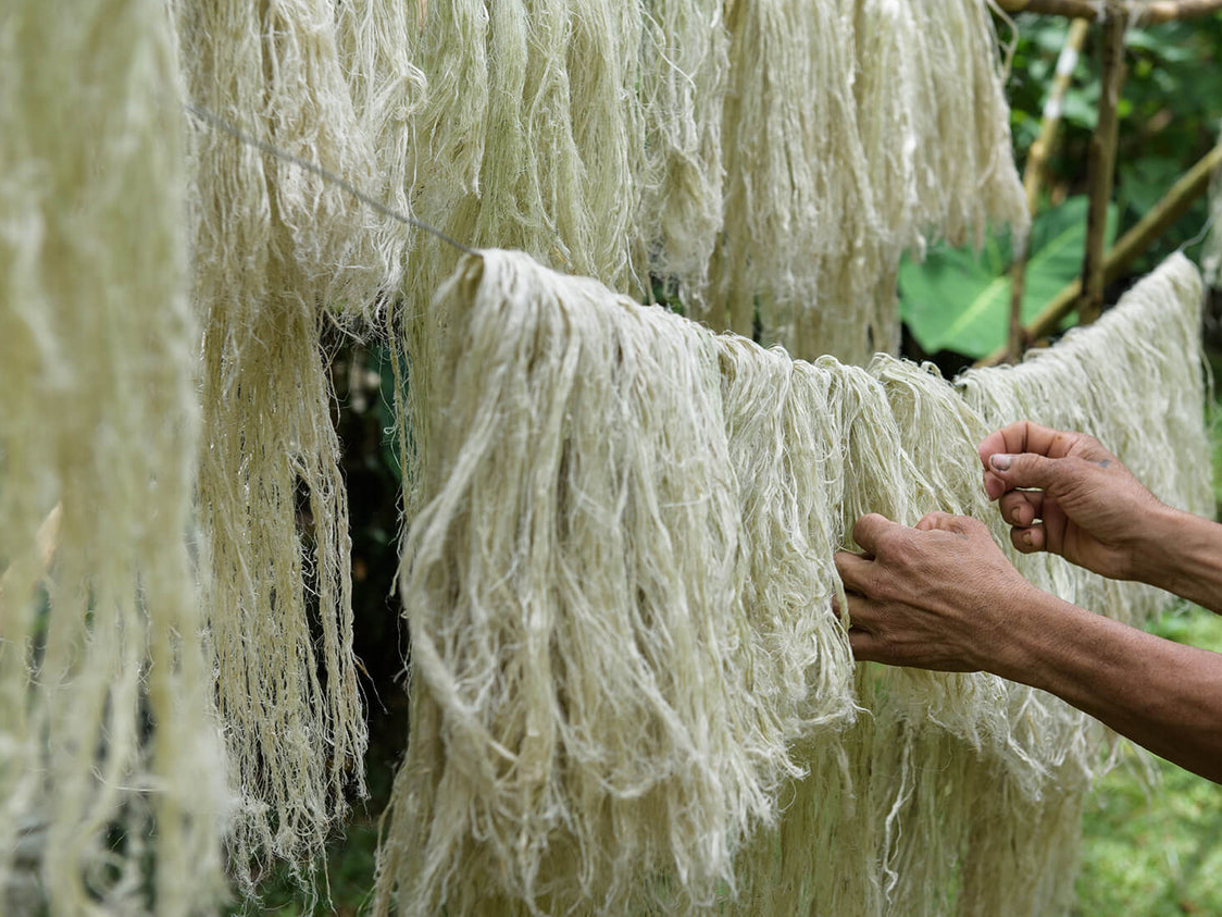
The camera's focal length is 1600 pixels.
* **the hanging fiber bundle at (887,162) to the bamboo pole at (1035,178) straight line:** 62 cm
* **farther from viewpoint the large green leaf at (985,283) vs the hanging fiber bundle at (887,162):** The large green leaf
